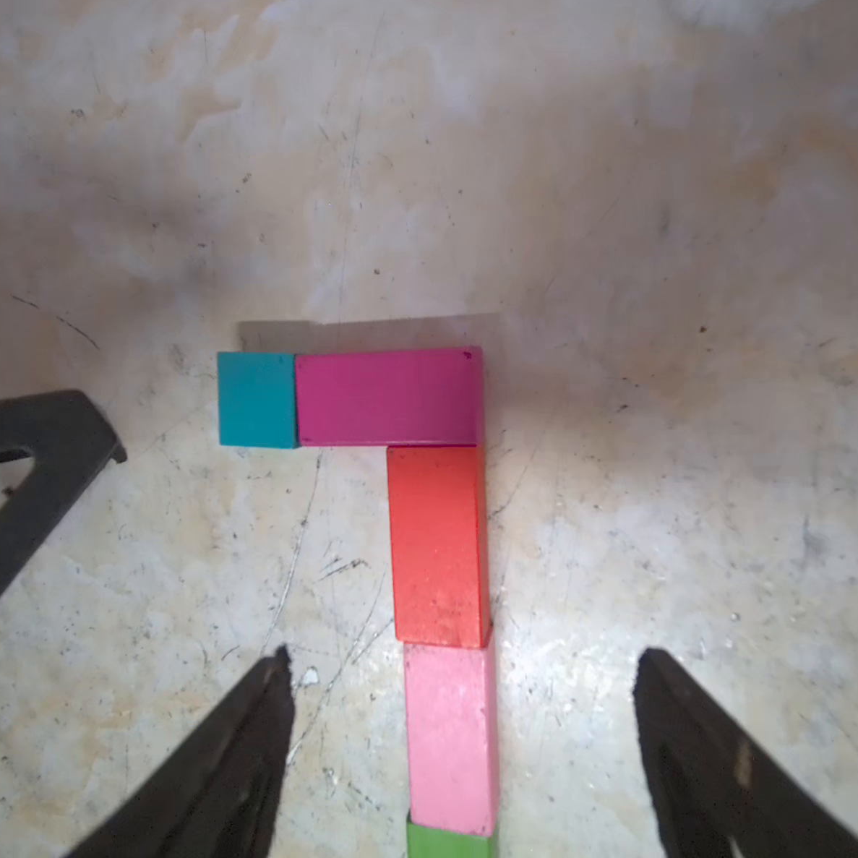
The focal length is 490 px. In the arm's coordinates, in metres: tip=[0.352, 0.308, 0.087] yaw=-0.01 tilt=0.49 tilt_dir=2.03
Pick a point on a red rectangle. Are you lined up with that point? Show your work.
Red rectangle: at (437, 543)
Going straight down, the gripper lands at: (507, 569)
Offset right in the picture ~ -0.021 m
Offset up in the picture ~ 0.011 m
Picture right, in the arm's axes = (cos(yaw), sin(yaw)) = (cos(-0.01), sin(-0.01)) = (1.000, -0.010)
Picture up, in the arm's axes = (-sin(yaw), cos(yaw)) = (0.010, 1.000)
Move = offset right * picture right + offset up * picture up = -0.021 * (1.000, -0.010) + 0.011 * (0.010, 1.000) = (-0.021, 0.011) m
New position = tip + move = (0.352, 0.308) + (-0.021, 0.011) = (0.331, 0.319) m
Length of the move = sqrt((-0.021)**2 + 0.011**2) = 0.024 m
Lined up (within 0.02 m)? 0.024 >= 0.02, so no
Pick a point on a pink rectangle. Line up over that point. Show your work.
Pink rectangle: at (451, 738)
Going straight down, the gripper lands at: (507, 569)
Offset right in the picture ~ -0.017 m
Offset up in the picture ~ -0.053 m
Picture right, in the arm's axes = (cos(yaw), sin(yaw)) = (cos(-0.01), sin(-0.01)) = (1.000, -0.010)
Picture up, in the arm's axes = (-sin(yaw), cos(yaw)) = (0.010, 1.000)
Move = offset right * picture right + offset up * picture up = -0.017 * (1.000, -0.010) + (-0.053) * (0.010, 1.000) = (-0.018, -0.053) m
New position = tip + move = (0.352, 0.308) + (-0.018, -0.053) = (0.334, 0.255) m
Length of the move = sqrt((-0.018)**2 + (-0.053)**2) = 0.056 m
Already lined up (within 0.02 m)? 0.056 >= 0.02, so no
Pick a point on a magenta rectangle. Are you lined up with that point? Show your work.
Magenta rectangle: at (387, 395)
Going straight down, the gripper lands at: (507, 569)
Offset right in the picture ~ -0.038 m
Offset up in the picture ~ 0.057 m
Picture right, in the arm's axes = (cos(yaw), sin(yaw)) = (cos(-0.01), sin(-0.01)) = (1.000, -0.010)
Picture up, in the arm's axes = (-sin(yaw), cos(yaw)) = (0.010, 1.000)
Move = offset right * picture right + offset up * picture up = -0.038 * (1.000, -0.010) + 0.057 * (0.010, 1.000) = (-0.037, 0.057) m
New position = tip + move = (0.352, 0.308) + (-0.037, 0.057) = (0.315, 0.365) m
Length of the move = sqrt((-0.037)**2 + 0.057**2) = 0.068 m
Lined up (within 0.02 m)? 0.068 >= 0.02, so no
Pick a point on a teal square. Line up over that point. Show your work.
Teal square: at (256, 400)
Going straight down, the gripper lands at: (507, 569)
Offset right in the picture ~ -0.087 m
Offset up in the picture ~ 0.054 m
Picture right, in the arm's axes = (cos(yaw), sin(yaw)) = (cos(-0.01), sin(-0.01)) = (1.000, -0.010)
Picture up, in the arm's axes = (-sin(yaw), cos(yaw)) = (0.010, 1.000)
Move = offset right * picture right + offset up * picture up = -0.087 * (1.000, -0.010) + 0.054 * (0.010, 1.000) = (-0.086, 0.055) m
New position = tip + move = (0.352, 0.308) + (-0.086, 0.055) = (0.266, 0.363) m
Length of the move = sqrt((-0.086)**2 + 0.055**2) = 0.102 m
Already lined up (within 0.02 m)? 0.102 >= 0.02, so no
